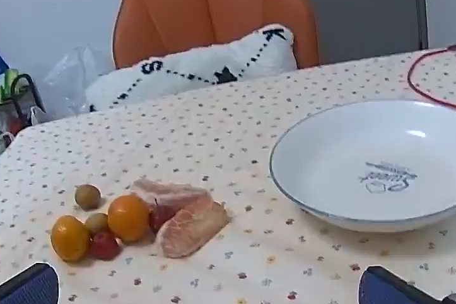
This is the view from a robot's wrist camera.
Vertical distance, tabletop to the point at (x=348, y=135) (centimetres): 1.7
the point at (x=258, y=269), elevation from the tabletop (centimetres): 0.0
